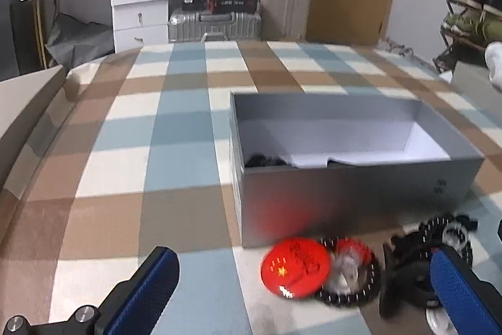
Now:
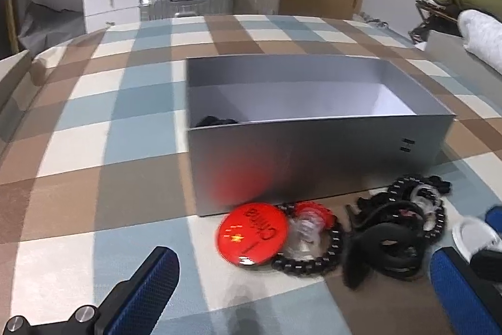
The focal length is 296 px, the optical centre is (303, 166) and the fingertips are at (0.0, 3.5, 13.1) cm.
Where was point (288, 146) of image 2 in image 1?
[333, 188]
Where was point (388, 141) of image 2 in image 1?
[423, 183]
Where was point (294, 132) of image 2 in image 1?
[339, 176]
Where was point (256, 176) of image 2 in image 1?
[301, 214]
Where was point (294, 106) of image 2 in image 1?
[333, 143]
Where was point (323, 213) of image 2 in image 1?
[362, 250]
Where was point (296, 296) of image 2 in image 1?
[334, 326]
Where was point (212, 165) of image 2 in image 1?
[260, 202]
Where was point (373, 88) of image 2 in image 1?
[407, 125]
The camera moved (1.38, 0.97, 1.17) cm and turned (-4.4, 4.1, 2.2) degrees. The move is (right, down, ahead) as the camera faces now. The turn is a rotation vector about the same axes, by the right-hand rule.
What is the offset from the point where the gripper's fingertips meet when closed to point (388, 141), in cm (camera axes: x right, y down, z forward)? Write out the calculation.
In image 1: (423, 183)
Lens distortion: too large to triangulate
Depth ≈ 18.2 cm
Right of the camera ≈ 5.4 cm
Down from the camera ≈ -1.6 cm
Offset = (right, down, depth) − fingertips = (5.4, -1.6, 18.2) − (0.0, 3.5, 13.1) = (5.4, -5.1, 5.1) cm
Would closing now pinch that exact spot? no
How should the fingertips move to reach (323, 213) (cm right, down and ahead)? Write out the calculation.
In image 1: (362, 250)
Lens distortion: too large to triangulate
Depth ≈ 16.8 cm
Right of the camera = (x − centre x) × depth / focal length = (323 − 303) × 16.8 / 296 = 1.1 cm
Down from the camera = (y − centre y) × depth / focal length = (213 − 166) × 16.8 / 296 = 2.7 cm
Offset = (right, down, depth) − fingertips = (1.1, 2.7, 16.8) − (0.0, 3.5, 13.1) = (1.1, -0.8, 3.7) cm
Would closing now pinch that exact spot? no
